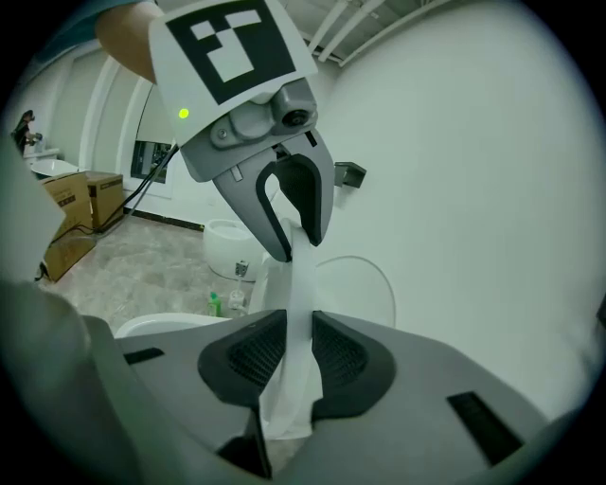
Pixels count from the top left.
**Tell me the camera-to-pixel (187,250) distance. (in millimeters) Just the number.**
1219

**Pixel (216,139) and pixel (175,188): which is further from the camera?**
pixel (175,188)

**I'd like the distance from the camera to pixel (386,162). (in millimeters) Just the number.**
556

